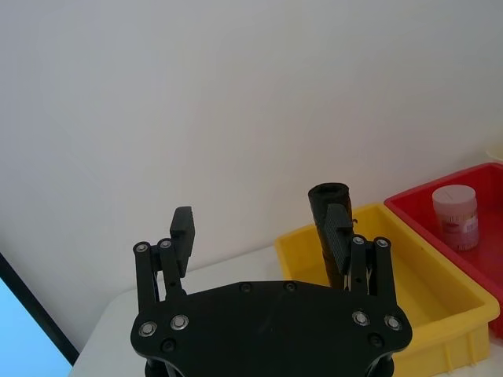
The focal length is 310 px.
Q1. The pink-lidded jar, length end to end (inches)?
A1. 3.7

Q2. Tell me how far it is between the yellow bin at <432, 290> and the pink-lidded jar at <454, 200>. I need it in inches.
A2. 4.8

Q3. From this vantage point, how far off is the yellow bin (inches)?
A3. 14.7

